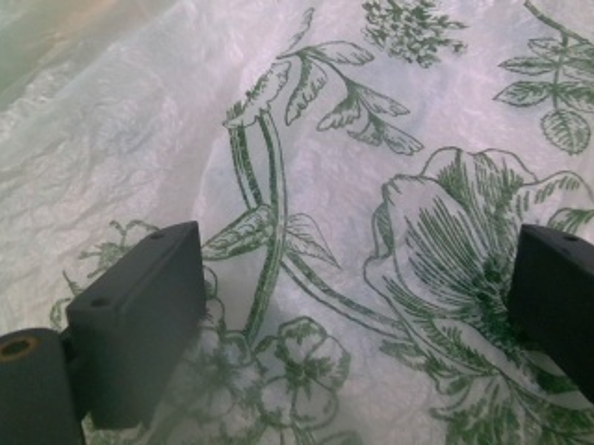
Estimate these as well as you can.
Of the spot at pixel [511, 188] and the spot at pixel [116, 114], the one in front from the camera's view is the spot at pixel [511, 188].
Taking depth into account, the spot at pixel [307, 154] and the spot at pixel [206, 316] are 6.4 centimetres apart.
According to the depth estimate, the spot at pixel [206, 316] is 9.7 centimetres from the camera.
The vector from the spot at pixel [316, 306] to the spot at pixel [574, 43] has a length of 14.1 centimetres.
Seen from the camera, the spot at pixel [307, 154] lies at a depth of 13.4 centimetres.
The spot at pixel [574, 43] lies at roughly 14.7 centimetres from the camera.
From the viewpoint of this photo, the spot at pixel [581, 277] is 7.1 centimetres away.
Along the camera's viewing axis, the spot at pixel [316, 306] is 11.6 centimetres out.
